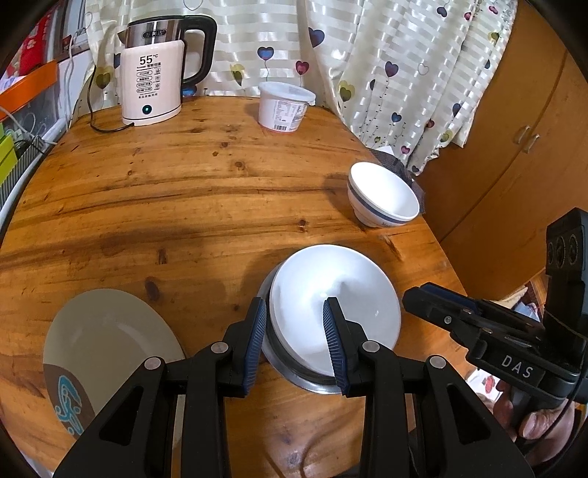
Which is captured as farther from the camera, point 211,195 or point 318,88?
point 318,88

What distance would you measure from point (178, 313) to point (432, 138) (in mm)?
1038

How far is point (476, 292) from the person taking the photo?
29.43 inches

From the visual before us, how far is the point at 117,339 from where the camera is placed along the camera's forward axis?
13.9cm

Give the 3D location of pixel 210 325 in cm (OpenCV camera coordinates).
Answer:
(-7.4, 7.2, 18.7)

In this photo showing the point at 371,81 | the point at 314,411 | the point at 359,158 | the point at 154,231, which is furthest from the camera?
the point at 371,81

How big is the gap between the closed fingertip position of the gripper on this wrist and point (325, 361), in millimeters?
49

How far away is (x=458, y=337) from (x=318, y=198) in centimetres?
26.5

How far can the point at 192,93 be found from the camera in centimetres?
45.8

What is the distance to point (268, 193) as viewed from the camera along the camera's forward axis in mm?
303

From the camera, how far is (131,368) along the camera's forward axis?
0.438ft

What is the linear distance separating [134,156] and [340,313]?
37.9 cm

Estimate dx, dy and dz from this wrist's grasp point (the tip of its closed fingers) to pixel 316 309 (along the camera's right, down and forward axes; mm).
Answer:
(19, 13, 37)

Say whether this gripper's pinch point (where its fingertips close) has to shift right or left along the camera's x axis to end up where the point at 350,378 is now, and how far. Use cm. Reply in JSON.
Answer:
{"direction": "right", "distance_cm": 2.0}

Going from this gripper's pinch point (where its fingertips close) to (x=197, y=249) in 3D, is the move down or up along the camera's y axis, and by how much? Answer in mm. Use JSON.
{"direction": "up", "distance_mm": 32}

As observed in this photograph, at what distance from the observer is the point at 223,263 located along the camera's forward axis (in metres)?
0.226

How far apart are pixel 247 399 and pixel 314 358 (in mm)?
79

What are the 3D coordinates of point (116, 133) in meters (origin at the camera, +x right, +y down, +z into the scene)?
(-0.357, -0.230, 0.310)

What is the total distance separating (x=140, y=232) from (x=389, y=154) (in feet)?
2.737

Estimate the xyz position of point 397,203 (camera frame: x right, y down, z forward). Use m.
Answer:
(0.163, -0.067, 0.320)

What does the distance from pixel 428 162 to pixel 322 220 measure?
3.033 ft

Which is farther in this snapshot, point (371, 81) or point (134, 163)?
point (371, 81)

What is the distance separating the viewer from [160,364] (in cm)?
6.6

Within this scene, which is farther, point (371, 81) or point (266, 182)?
point (371, 81)

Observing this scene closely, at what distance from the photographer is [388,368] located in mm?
65

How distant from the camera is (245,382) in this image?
6.9 cm

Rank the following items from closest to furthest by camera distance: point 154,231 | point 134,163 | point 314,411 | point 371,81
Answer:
1. point 314,411
2. point 154,231
3. point 134,163
4. point 371,81
